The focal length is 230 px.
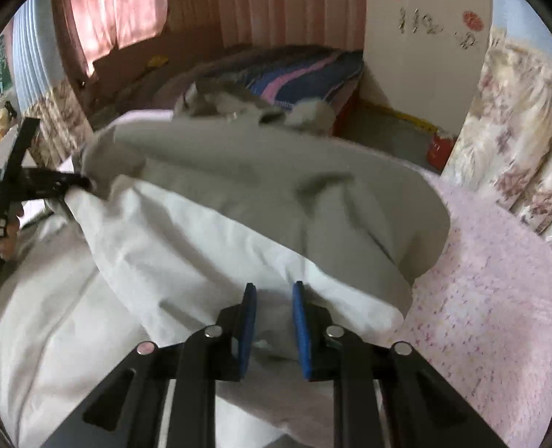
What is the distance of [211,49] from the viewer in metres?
2.40

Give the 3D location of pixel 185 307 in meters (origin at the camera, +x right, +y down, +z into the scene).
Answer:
(-0.050, 0.046, 0.112)

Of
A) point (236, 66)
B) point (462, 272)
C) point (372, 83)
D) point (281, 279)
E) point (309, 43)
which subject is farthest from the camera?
point (309, 43)

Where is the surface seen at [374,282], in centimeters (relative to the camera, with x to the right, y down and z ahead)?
(4.9, 2.9, 10.2)

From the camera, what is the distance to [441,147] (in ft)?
4.22

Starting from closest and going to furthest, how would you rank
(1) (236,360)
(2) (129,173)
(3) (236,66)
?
(1) (236,360) → (2) (129,173) → (3) (236,66)

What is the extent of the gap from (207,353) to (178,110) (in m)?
0.30

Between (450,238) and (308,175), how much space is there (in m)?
0.16

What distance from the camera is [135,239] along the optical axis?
13.7 centimetres

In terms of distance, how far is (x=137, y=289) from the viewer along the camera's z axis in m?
0.12

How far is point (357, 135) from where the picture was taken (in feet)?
5.39

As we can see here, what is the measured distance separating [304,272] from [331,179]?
6.2 centimetres

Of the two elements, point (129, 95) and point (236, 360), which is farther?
point (129, 95)

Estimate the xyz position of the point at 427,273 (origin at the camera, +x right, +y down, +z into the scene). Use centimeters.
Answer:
(12.8, 4.1, 15.7)

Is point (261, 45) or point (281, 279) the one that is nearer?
point (281, 279)

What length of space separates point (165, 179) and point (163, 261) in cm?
8.0

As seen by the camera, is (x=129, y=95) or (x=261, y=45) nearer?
(x=129, y=95)

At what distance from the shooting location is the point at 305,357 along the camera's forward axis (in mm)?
67

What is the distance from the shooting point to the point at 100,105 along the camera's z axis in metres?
1.50

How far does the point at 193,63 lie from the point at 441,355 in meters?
2.53

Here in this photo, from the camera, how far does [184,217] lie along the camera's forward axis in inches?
5.87

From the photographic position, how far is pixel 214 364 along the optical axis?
0.204 ft

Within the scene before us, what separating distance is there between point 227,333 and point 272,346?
0.04 metres
